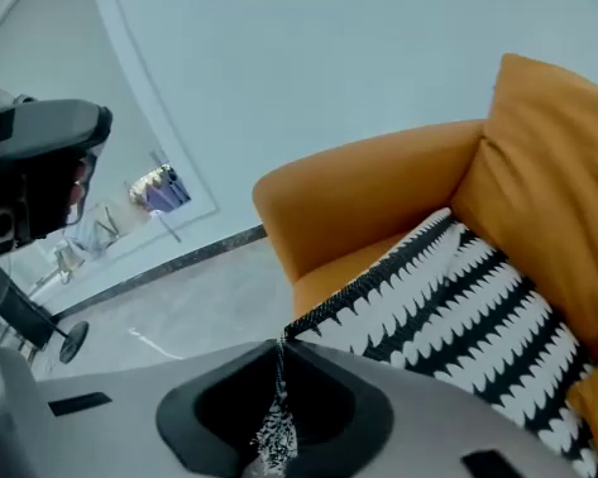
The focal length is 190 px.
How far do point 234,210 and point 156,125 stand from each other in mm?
544

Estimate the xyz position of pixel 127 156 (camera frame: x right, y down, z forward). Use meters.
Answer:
(-0.905, -0.447, 0.742)

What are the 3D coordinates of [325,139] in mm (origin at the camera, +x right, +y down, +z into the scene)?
(132, -477, 859)

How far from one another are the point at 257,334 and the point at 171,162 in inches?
32.90

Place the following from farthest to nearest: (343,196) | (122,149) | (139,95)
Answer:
(122,149)
(139,95)
(343,196)

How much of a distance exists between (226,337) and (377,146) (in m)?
0.801

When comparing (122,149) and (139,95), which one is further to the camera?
(122,149)

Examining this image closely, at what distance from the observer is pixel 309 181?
0.283 metres

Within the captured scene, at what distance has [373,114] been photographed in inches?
32.57

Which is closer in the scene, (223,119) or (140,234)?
(223,119)

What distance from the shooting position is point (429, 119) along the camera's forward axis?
2.538ft

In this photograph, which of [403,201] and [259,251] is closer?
[403,201]

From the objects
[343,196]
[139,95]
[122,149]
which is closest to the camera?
[343,196]

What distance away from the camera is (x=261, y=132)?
767 millimetres

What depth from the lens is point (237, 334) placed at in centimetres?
69.2

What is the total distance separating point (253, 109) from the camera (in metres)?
0.705

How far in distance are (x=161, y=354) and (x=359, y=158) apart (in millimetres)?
1030

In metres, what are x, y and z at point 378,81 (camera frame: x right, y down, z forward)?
(0.389, -0.741, 0.726)

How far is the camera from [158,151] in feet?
2.564

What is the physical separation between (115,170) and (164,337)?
3.061 ft

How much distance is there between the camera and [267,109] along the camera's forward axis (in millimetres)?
720

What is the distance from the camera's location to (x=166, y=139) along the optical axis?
666 mm

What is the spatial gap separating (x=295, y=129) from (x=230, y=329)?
914 mm
